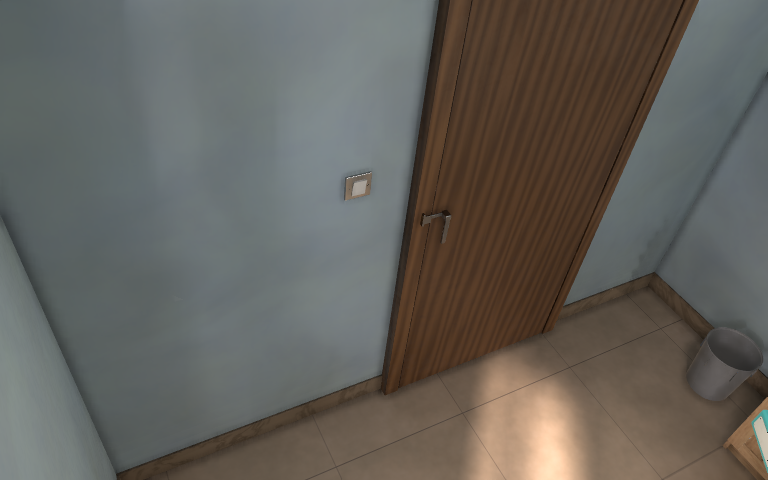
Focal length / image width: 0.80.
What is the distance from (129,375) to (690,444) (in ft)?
7.528

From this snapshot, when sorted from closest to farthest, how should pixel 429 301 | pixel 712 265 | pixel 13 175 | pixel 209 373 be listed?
pixel 13 175, pixel 209 373, pixel 429 301, pixel 712 265

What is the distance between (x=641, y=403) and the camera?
2795 mm

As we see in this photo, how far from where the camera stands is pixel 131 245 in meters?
1.611

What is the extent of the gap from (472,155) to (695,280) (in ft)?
5.829

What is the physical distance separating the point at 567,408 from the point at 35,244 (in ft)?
7.242

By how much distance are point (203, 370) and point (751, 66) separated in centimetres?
236.0

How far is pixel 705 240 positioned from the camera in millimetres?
2959

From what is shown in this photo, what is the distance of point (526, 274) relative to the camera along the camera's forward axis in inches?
101.58

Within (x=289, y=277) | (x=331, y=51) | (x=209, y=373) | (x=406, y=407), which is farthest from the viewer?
(x=406, y=407)

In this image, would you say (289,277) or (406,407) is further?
(406,407)

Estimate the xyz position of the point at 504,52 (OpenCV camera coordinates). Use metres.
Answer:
(0.333, -0.519, 1.703)

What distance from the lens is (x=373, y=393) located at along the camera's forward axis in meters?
2.706

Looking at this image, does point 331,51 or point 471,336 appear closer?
point 331,51

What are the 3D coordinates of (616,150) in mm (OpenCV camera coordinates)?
(860, -331, 2278)

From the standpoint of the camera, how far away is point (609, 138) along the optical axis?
2207mm

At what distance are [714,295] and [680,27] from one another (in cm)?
153.9

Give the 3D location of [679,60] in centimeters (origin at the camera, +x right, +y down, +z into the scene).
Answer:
(104.2, -63.3, 217.2)

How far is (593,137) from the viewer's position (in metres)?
2.158

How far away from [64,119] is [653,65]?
1.769m

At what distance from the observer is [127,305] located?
1.740m

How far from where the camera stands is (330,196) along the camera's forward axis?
1825 mm

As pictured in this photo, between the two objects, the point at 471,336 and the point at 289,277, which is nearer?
the point at 289,277
